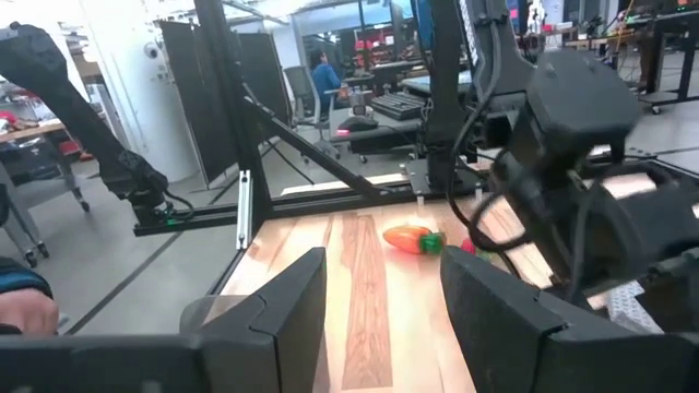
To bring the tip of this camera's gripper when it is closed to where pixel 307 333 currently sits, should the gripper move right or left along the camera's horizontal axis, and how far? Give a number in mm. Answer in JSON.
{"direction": "left", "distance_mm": 20}

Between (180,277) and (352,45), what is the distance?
349.8 centimetres

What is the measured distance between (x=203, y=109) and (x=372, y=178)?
3.269 metres

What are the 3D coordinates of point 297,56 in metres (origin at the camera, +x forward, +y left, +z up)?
(4.583, 0.682, 1.838)

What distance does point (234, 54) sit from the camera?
60.6 cm

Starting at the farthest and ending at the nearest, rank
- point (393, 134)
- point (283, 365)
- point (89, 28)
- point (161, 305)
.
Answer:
1. point (89, 28)
2. point (161, 305)
3. point (393, 134)
4. point (283, 365)

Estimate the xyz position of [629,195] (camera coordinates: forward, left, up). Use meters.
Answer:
(0.215, -0.171, 0.001)

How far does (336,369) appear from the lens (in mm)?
339

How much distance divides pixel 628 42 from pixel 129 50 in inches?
217.90

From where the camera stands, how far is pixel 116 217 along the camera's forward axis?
140.52 inches

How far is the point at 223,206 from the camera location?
763mm

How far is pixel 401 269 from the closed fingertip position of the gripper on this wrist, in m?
0.381

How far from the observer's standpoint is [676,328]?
24.9 centimetres

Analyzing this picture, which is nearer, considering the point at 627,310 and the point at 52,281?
the point at 627,310

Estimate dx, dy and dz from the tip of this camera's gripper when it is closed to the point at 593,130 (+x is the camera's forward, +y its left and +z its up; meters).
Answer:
(0.102, -0.135, 0.059)

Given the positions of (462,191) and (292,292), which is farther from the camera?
(462,191)

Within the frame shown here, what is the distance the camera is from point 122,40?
352.4cm

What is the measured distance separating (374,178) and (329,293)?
42.7 centimetres

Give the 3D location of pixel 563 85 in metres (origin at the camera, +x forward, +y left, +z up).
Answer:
(0.227, -0.137, 0.072)

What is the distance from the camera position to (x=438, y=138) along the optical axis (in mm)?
621

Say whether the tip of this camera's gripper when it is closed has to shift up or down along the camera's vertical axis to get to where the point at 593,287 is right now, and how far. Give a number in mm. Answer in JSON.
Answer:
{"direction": "down", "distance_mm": 44}

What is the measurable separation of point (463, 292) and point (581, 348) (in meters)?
0.039

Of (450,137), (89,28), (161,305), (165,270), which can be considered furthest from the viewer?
(89,28)

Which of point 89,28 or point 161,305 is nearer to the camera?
point 161,305

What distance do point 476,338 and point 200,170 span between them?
13.440 ft

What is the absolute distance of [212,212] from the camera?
2.434 ft

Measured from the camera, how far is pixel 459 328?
0.092 metres
